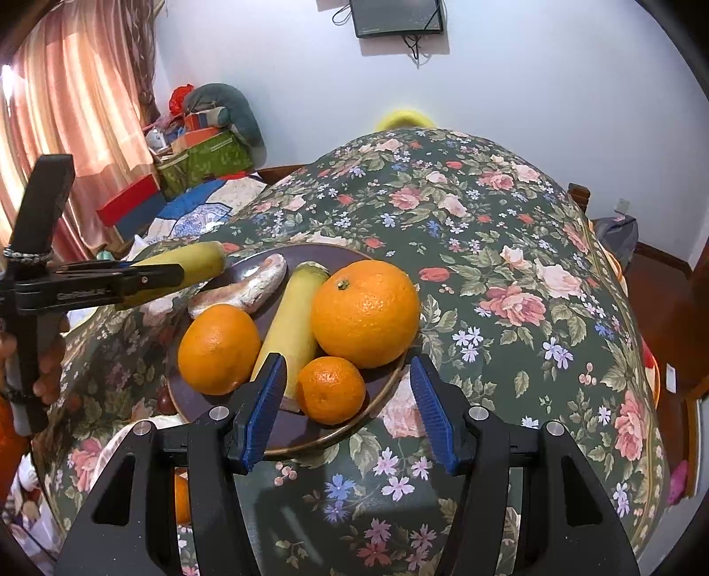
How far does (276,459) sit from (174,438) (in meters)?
0.091

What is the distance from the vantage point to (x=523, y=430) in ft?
0.219

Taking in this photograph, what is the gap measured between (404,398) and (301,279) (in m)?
0.111

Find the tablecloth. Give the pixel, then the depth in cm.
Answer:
(510, 248), 25.2 cm

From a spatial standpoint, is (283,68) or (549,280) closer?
(549,280)

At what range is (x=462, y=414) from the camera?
7.6 centimetres

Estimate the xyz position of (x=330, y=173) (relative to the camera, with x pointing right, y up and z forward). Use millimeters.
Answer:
(-31, 226, 483)

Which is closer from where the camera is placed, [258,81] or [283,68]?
[283,68]

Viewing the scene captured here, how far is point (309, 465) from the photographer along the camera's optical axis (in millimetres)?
131

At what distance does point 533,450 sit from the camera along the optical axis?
0.058 metres

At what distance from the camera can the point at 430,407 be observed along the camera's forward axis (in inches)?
3.40

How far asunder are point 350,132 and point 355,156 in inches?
38.35

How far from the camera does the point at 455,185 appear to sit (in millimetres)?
362

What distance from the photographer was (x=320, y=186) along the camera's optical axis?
0.453 m

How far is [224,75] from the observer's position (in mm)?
1162

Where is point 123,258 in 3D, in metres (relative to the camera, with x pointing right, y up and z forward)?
(-0.783, 0.126, 0.722)

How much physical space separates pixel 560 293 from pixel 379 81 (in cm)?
129.1
